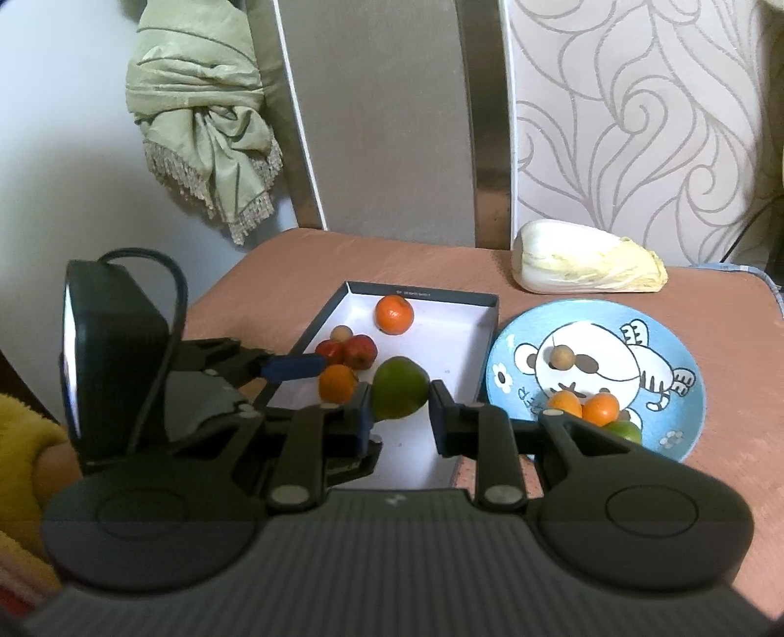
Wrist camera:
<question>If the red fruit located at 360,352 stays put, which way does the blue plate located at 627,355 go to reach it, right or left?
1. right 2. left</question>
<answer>2.</answer>
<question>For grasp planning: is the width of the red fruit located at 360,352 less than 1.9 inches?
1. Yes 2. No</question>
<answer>1.</answer>
